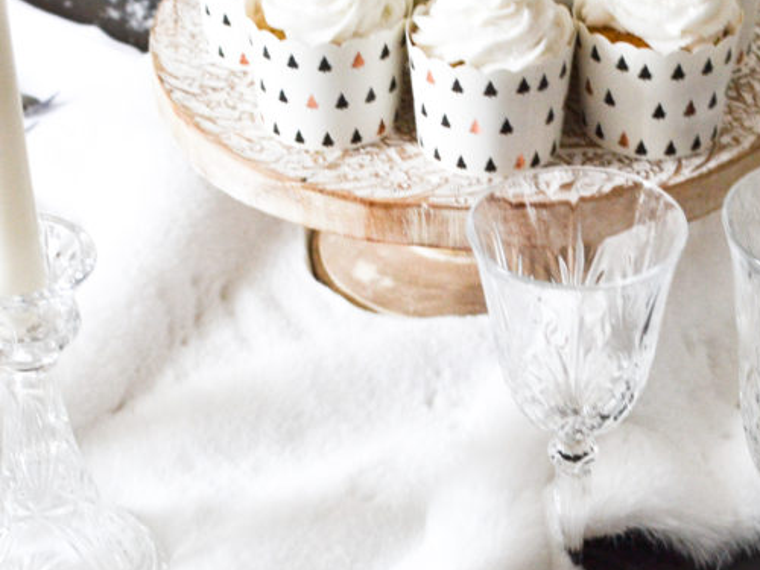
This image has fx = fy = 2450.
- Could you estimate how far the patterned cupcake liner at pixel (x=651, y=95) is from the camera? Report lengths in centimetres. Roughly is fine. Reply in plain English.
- 102 cm.
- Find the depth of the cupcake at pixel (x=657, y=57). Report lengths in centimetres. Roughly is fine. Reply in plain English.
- Looks like 101 cm.
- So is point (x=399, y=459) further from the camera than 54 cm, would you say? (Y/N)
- Y
